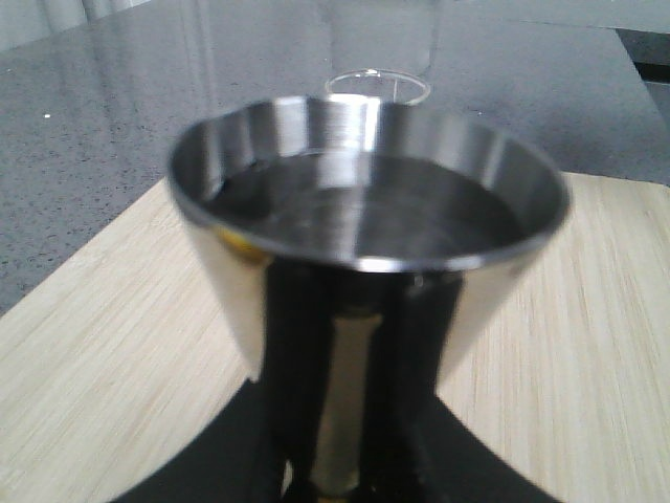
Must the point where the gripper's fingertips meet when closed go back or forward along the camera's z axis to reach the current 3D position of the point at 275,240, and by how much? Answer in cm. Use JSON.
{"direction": "back", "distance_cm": 3.8}

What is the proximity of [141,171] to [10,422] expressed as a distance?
19.9cm

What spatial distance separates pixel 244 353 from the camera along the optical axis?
61 millimetres

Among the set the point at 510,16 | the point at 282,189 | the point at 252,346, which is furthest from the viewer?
the point at 510,16

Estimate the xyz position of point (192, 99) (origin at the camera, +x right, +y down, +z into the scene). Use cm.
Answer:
(-12.2, -11.1, 43.9)

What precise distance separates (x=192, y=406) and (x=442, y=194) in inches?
4.92

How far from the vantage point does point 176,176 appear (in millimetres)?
60

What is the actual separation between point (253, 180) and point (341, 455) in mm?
40

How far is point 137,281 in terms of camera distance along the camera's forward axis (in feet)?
0.720

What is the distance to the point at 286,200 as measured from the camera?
0.081 m

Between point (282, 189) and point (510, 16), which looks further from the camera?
point (510, 16)

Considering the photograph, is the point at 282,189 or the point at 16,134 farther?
the point at 16,134

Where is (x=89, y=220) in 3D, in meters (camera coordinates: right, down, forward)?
(-0.136, -0.005, 0.288)

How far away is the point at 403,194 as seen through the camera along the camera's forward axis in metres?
0.085

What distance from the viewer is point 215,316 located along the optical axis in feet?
0.666

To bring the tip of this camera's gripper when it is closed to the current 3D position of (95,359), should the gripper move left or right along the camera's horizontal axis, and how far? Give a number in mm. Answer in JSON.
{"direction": "left", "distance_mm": 84}

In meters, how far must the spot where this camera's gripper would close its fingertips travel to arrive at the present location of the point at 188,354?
0.089

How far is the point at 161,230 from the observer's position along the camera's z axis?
250mm

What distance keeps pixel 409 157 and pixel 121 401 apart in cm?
13.7

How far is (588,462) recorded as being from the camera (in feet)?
0.511

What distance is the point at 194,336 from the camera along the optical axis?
19.4cm

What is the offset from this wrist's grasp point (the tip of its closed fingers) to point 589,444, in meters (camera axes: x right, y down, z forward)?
(0.079, 0.033, 0.044)

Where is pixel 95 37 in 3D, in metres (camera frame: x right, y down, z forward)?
(-0.268, -0.216, 0.583)

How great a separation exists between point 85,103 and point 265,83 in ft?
0.497

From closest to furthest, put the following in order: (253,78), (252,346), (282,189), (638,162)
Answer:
(252,346) → (282,189) → (638,162) → (253,78)

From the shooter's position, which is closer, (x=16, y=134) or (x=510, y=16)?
(x=16, y=134)

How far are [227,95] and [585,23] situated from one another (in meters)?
0.509
